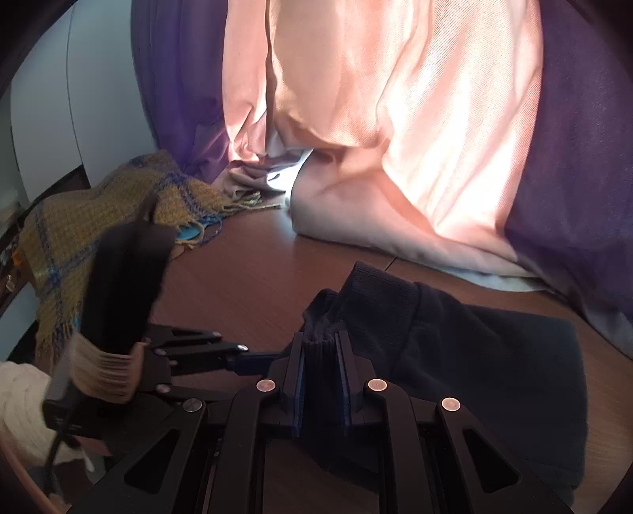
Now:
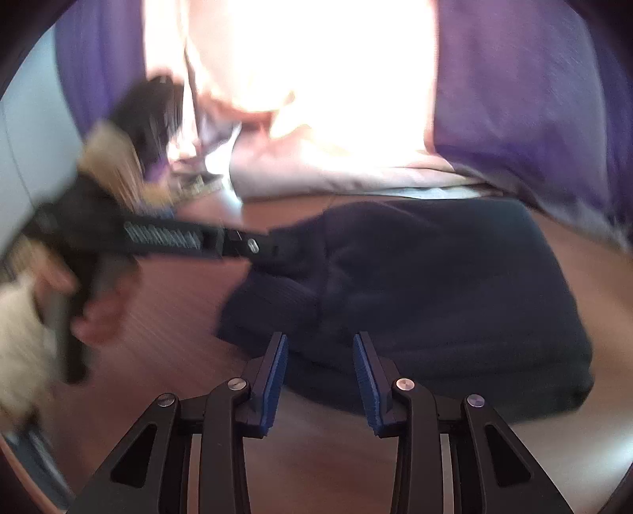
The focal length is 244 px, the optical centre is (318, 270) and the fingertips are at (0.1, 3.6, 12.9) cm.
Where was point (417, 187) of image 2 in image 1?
[478, 272]
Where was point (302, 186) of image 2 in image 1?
[364, 239]
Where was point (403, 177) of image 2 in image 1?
[467, 258]
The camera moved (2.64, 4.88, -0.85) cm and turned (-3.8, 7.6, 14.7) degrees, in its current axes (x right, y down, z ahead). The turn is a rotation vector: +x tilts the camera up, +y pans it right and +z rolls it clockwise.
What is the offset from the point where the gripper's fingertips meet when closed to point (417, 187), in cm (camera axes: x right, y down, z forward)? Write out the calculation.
Same point in image 1: (478, 272)
Lens distortion: too large to triangulate
Estimated depth: about 30.3 cm
Right of the camera: about 13.7 cm
Down from the camera: about -11.5 cm
From the fingertips = (right, down, depth) - fingertips = (13.7, -11.5, 30.3) - (0.1, 3.6, 12.9) = (13.6, -15.1, 17.4) cm
Between the fingers? no
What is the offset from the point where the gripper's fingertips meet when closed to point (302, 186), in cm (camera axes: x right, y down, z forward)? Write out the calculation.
Same point in image 1: (364, 239)
Lens distortion: too large to triangulate
Estimated depth: about 32.7 cm
Right of the camera: about -2.4 cm
Down from the camera: about -11.9 cm
From the fingertips = (right, down, depth) - fingertips = (-2.4, -11.9, 32.7) - (0.1, 3.6, 12.9) = (-2.5, -15.5, 19.8) cm
Between the fingers? no
